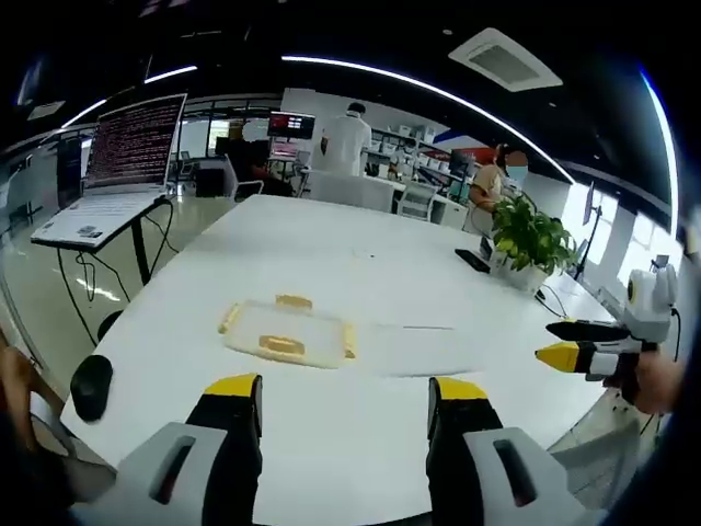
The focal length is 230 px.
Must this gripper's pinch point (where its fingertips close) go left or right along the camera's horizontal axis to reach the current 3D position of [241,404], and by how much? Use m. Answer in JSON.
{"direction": "left", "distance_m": 0.040}

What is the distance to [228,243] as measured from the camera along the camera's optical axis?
0.544 meters

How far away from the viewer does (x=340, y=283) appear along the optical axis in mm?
486

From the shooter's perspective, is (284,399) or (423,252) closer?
(284,399)

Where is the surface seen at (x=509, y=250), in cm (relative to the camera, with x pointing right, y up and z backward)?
(55.3, 7.2, -64.7)

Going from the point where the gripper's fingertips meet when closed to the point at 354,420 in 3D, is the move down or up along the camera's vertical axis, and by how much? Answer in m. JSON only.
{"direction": "down", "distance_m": 0.121}

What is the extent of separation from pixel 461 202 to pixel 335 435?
15.389 ft

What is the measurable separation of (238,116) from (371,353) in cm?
571.1

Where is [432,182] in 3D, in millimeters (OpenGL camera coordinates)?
(1873, 1969, -4627)

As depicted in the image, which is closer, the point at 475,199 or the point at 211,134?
the point at 475,199

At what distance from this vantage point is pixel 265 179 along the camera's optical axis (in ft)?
7.448

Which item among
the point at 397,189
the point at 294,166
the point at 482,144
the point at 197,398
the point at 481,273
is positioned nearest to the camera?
the point at 197,398

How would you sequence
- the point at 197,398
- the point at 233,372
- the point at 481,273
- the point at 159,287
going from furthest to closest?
the point at 481,273 > the point at 159,287 > the point at 233,372 > the point at 197,398

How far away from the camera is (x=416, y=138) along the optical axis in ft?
15.544

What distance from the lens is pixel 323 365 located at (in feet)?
0.958

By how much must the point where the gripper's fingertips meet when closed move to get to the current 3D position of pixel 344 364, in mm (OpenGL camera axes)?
(-2, -77, -177)

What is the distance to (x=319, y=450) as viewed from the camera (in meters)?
0.186

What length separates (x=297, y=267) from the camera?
504 mm

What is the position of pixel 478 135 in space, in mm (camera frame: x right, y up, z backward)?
(3353, 3492, -4492)

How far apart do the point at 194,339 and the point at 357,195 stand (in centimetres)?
108.4

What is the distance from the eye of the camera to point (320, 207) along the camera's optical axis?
101.0cm

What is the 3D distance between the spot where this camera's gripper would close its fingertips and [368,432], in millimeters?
162

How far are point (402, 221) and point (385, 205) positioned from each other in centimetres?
20.4

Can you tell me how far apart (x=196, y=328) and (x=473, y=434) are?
35.7 cm

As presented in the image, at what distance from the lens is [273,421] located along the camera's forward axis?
206 mm

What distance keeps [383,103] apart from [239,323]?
576.7 cm

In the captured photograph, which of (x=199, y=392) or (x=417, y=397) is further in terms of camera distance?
(x=417, y=397)
